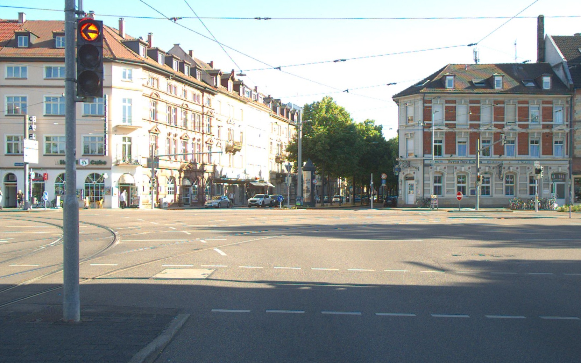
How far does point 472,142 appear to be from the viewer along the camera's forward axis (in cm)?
5758

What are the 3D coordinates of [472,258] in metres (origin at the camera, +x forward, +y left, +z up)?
(12.71, -4.12, -1.67)

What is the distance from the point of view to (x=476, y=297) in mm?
8191

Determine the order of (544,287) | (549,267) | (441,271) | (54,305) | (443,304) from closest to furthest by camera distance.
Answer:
(54,305), (443,304), (544,287), (441,271), (549,267)

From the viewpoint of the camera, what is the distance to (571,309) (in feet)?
24.4

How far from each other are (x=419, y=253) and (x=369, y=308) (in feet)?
21.4

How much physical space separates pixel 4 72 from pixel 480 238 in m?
54.8

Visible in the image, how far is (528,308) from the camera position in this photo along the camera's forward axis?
7430 mm

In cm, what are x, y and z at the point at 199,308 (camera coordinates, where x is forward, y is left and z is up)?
(703, 113, -151)

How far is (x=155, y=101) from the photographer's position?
62.3m

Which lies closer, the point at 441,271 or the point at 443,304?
the point at 443,304

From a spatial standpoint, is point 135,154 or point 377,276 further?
point 135,154

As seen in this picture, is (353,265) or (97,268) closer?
(97,268)

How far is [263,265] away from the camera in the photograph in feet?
35.7

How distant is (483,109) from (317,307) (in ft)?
180

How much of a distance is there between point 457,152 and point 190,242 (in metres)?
46.9

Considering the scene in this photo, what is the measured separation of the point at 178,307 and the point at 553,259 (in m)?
9.23

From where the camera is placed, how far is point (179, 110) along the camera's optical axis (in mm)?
67741

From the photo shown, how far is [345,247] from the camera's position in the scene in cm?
1468

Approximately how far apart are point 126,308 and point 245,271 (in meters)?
3.35

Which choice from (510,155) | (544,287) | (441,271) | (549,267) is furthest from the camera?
(510,155)

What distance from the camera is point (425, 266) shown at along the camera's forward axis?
11.3 meters

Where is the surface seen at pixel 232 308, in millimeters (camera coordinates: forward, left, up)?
(7195, 733, -1544)
